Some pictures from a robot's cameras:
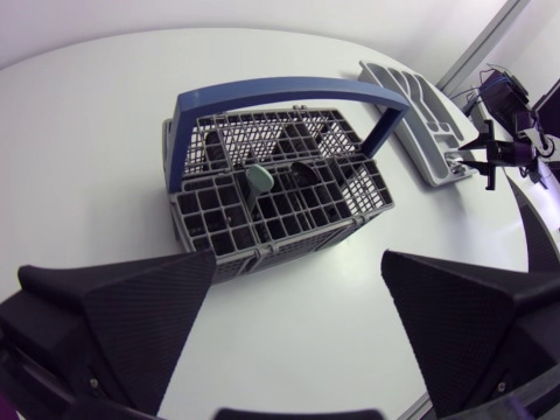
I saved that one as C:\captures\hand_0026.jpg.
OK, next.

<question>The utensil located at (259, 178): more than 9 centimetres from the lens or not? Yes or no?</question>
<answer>Yes</answer>
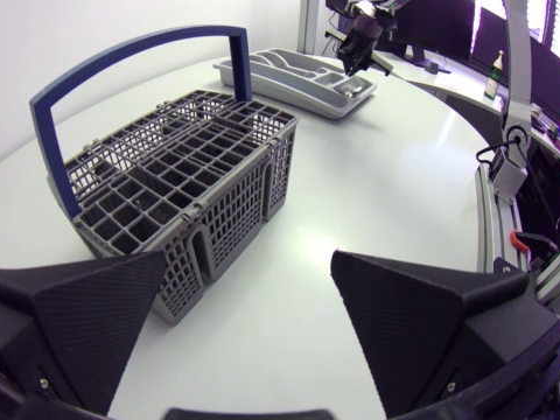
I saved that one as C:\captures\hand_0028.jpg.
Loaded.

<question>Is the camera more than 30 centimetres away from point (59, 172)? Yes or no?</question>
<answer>No</answer>
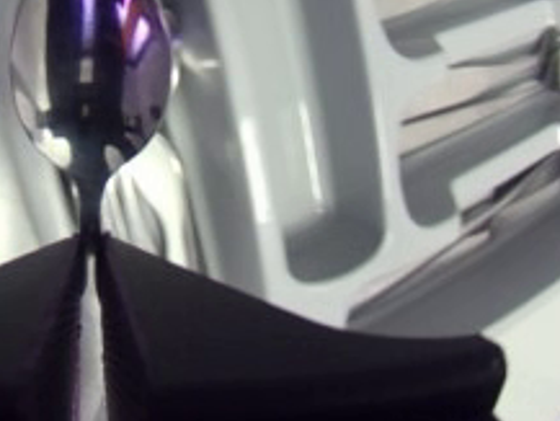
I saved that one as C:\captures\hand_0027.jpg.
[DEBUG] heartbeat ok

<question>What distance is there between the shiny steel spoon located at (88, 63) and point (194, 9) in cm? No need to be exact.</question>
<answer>~8 centimetres</answer>
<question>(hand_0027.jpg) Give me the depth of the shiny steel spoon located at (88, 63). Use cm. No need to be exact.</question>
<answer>~10 centimetres</answer>
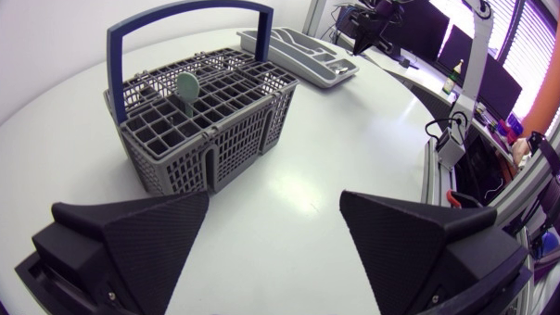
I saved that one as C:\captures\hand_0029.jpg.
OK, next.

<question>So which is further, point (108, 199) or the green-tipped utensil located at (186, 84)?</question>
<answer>Point (108, 199)</answer>
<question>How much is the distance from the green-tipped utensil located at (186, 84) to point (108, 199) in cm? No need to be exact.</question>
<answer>~19 centimetres</answer>
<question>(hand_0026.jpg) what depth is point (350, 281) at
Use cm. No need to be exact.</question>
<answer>~35 centimetres</answer>
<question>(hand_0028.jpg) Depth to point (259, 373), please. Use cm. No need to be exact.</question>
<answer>~20 centimetres</answer>
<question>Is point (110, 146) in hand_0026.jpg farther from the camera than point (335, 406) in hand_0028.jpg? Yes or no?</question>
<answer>Yes</answer>
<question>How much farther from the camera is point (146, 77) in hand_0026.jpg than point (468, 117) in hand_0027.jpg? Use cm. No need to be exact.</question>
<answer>12 centimetres</answer>
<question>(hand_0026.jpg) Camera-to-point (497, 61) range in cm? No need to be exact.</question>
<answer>~113 centimetres</answer>
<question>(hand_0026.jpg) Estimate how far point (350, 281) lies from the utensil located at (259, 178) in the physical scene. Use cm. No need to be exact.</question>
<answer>~22 centimetres</answer>
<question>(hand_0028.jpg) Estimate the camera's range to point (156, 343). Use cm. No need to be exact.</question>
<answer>~20 centimetres</answer>
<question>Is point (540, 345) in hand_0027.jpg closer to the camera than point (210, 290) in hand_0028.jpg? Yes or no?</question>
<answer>No</answer>
